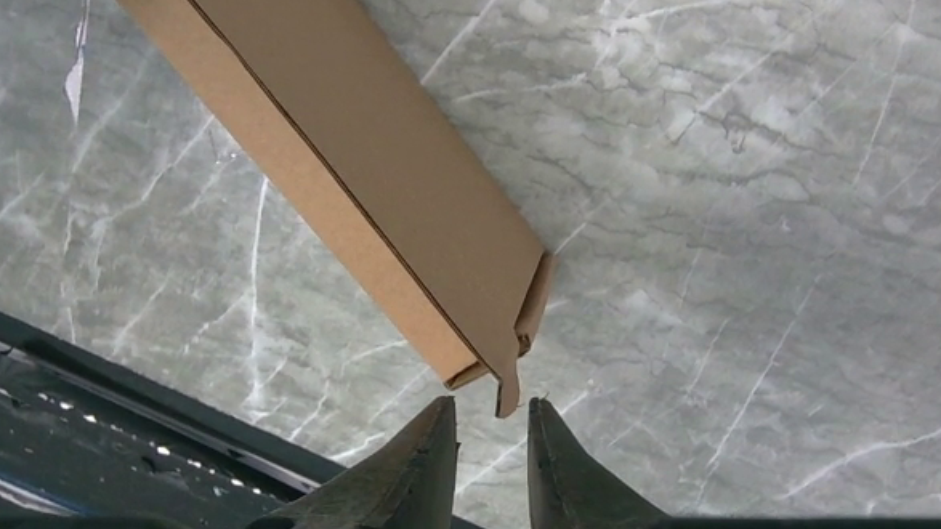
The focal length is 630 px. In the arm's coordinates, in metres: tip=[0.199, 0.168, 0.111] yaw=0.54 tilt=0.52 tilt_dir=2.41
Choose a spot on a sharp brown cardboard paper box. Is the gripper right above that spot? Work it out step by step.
Sharp brown cardboard paper box: pixel (266, 34)
Spot straight below the gripper: (499, 391)
Gap right in the picture ≈ -0.060 m
Gap up in the picture ≈ 0.084 m
Picture right, in the arm's axes = (cos(yaw), sin(yaw)) = (cos(0.54), sin(0.54)) = (0.858, 0.514)
Picture up, in the arm's axes = (-sin(yaw), cos(yaw)) = (-0.514, 0.858)
Move = gap right × picture right + gap up × picture up = -0.060 × (0.858, 0.514) + 0.084 × (-0.514, 0.858) = (-0.095, 0.041) m
Target = tip + move = (0.199, 0.168) + (-0.095, 0.041) = (0.104, 0.209) m
Length of the move = √((-0.095)² + 0.041²) = 0.103 m
Lined up (within 0.02 m)? 0.103 ≥ 0.02, so no
